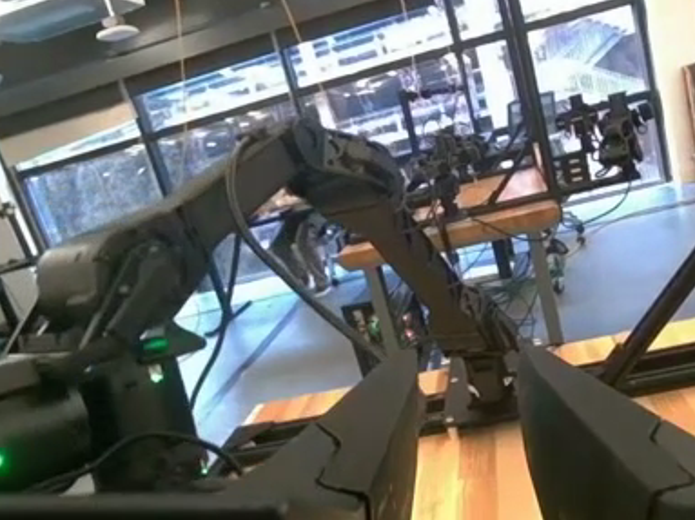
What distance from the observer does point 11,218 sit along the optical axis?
4278mm

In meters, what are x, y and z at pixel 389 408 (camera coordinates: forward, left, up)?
(0.079, -0.006, -0.020)

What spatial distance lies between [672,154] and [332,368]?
272.1 centimetres

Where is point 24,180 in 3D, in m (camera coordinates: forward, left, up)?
(4.913, 2.504, 0.624)

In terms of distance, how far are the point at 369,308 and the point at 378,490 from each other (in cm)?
263.1

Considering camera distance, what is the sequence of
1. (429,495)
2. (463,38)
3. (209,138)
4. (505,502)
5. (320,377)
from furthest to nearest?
(209,138)
(463,38)
(320,377)
(429,495)
(505,502)

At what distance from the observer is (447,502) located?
0.593 m

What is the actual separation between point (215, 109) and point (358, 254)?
2873 mm

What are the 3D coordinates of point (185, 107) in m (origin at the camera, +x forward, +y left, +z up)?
(4.506, 1.173, 1.124)

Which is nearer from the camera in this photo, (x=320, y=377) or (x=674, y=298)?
(x=674, y=298)

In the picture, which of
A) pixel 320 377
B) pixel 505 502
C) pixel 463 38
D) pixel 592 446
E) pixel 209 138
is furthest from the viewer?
pixel 209 138

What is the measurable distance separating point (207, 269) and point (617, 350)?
50.6 cm

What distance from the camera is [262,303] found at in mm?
5135

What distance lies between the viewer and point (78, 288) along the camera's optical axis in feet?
1.044

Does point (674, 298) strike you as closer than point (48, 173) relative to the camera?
Yes

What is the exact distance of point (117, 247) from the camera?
12.77 inches

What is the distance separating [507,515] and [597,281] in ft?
9.889

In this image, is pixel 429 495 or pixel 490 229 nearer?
pixel 429 495

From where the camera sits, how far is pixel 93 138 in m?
4.717

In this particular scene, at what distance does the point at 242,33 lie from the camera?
428.8cm

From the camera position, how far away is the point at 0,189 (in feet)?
15.888

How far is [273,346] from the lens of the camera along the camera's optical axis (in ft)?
13.141
